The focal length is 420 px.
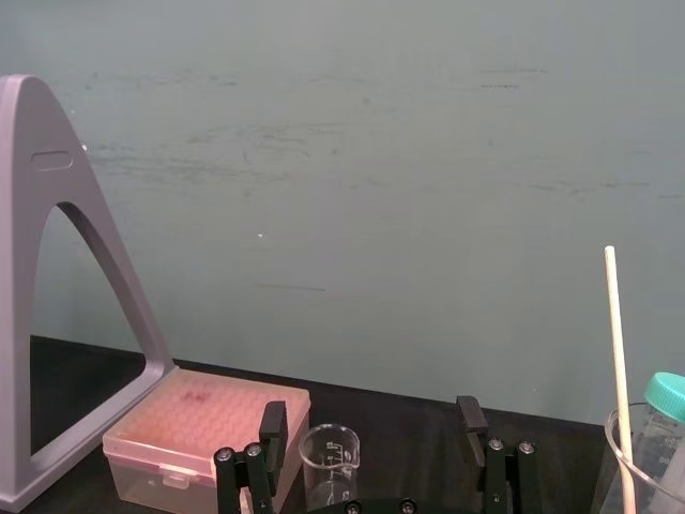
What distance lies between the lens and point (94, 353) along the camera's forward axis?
18.11 inches

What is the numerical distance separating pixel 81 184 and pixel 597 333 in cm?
64.6

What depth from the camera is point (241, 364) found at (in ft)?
2.590

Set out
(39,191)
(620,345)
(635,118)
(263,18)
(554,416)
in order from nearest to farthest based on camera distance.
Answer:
(620,345) → (39,191) → (635,118) → (263,18) → (554,416)

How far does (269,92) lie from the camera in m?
0.608

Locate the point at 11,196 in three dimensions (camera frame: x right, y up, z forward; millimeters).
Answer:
(-204, 41, 254)

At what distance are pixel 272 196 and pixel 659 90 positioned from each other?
20.56 inches

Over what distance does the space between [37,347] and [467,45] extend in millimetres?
625

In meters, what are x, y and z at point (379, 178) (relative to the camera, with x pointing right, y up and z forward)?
(0.047, 0.123, 0.609)

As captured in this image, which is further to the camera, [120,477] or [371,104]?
[371,104]

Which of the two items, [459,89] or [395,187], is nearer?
[459,89]

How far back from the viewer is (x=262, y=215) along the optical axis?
67.5 cm

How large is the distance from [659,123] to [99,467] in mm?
674

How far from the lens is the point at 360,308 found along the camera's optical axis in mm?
688

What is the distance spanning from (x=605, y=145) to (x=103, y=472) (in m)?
0.625

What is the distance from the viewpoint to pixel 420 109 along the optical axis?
0.566 meters

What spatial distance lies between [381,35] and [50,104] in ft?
1.359

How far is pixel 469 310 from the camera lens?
64.0 centimetres

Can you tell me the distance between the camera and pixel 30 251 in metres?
0.268

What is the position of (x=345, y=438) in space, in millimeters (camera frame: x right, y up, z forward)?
(-1, -118, 283)

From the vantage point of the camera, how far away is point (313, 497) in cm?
26.7

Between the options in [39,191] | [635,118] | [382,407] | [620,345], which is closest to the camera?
[620,345]

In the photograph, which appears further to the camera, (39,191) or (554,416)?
(554,416)
